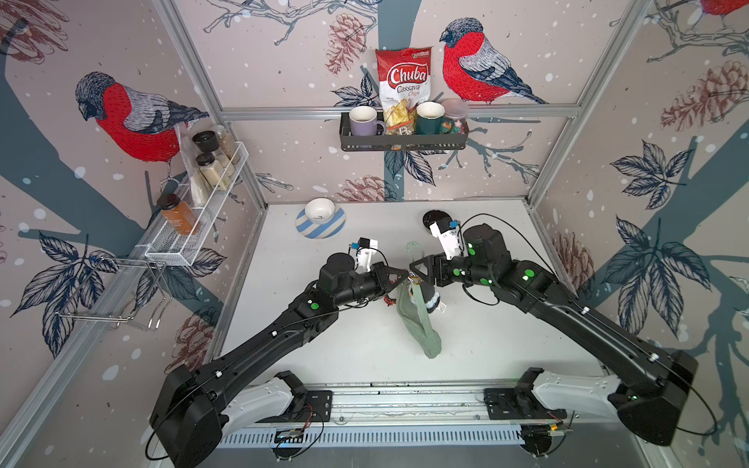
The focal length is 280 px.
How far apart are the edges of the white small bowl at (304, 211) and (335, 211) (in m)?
0.120
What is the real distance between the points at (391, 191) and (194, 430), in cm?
101.5
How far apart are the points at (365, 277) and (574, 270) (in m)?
0.819
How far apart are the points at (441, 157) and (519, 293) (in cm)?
76.3
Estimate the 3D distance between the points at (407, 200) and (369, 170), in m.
0.220
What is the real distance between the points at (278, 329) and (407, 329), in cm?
37.6
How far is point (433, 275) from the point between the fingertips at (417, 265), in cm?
9.3
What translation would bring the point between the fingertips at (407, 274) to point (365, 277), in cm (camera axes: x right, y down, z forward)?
-10.0, -0.5, -6.6
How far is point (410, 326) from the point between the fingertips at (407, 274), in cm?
14.5
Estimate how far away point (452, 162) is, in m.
1.170
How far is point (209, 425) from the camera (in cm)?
40.1
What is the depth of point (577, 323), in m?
0.449
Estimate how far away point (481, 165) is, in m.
1.186
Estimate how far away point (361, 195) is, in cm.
125.9
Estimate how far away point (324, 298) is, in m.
0.592
